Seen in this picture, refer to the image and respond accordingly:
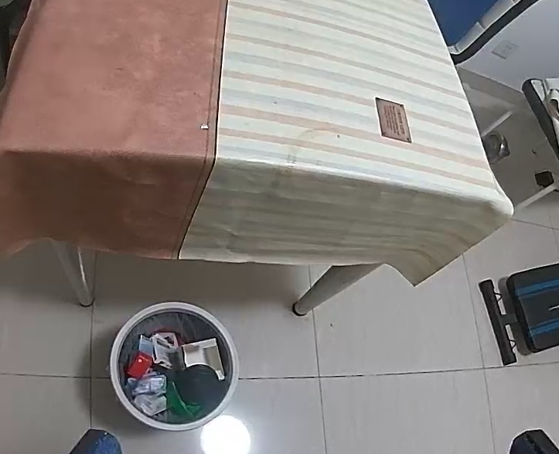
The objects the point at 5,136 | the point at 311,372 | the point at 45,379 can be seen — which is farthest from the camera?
the point at 311,372

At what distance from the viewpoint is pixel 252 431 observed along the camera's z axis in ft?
3.188

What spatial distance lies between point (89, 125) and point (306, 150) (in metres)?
0.218

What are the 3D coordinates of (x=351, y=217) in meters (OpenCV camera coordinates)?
(0.082, -0.011, 0.543)

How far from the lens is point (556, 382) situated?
132.3cm

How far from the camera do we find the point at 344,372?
111.0 centimetres

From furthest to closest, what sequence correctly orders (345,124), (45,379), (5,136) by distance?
(45,379) → (345,124) → (5,136)

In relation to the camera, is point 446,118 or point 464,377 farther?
point 464,377

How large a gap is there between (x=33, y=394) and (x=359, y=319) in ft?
2.647

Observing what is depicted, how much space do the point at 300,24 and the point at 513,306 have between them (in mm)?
1171

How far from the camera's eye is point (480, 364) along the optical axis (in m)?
1.256

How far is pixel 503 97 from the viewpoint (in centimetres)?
188.2

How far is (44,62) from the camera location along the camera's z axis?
0.450 meters

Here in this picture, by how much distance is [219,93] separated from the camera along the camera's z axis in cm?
49.5

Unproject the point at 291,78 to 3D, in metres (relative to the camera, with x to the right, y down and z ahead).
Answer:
(0.012, -0.173, 0.538)

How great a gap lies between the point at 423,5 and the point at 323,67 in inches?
12.89

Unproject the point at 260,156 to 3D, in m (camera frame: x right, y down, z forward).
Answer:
(-0.018, -0.069, 0.466)

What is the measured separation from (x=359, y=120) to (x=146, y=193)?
0.250 metres

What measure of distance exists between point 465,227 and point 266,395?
639mm

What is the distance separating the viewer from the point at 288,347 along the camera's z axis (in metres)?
1.100

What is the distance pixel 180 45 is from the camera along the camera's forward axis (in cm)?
51.8

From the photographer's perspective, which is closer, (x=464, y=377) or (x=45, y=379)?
(x=45, y=379)

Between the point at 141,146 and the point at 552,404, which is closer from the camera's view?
the point at 141,146
